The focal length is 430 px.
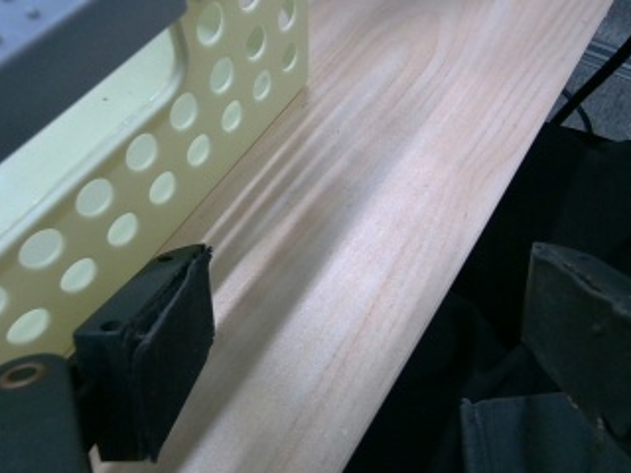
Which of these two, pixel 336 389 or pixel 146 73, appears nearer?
pixel 336 389

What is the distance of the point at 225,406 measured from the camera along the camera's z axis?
0.111 m

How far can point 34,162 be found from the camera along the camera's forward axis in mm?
151

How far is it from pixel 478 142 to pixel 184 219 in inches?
4.07

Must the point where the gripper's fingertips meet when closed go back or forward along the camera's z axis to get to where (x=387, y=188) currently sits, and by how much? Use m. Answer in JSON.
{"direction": "forward", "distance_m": 0.028}

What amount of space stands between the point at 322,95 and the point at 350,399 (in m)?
0.108

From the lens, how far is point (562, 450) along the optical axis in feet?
0.569

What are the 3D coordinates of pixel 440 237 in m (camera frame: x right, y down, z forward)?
(0.039, 0.000, 0.133)

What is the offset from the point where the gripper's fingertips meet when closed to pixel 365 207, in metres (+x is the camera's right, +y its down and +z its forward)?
(0.001, -0.017, 0.025)

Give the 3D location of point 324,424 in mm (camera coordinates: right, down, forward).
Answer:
(2, 48, 109)

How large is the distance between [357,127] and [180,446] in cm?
11.4

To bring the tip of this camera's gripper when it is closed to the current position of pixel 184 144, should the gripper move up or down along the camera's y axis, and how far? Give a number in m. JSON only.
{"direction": "up", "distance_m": 0.032}

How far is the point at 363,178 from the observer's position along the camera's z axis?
0.143 m

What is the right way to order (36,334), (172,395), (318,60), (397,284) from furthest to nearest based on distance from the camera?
(318,60), (397,284), (36,334), (172,395)

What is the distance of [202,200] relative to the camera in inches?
5.50

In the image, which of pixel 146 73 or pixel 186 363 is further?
pixel 146 73

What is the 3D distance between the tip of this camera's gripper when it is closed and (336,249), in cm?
2.1

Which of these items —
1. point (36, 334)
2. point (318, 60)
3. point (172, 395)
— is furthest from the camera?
point (318, 60)

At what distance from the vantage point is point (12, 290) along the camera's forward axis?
0.090 meters

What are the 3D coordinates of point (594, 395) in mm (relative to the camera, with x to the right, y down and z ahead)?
(46, 26, 68)

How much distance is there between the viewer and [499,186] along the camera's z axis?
141 mm

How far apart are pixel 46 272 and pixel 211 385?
0.157 ft

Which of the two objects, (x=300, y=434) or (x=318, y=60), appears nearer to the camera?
(x=300, y=434)

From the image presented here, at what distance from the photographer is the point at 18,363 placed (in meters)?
0.064

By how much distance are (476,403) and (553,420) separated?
32 millimetres

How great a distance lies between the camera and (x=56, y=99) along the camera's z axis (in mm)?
64
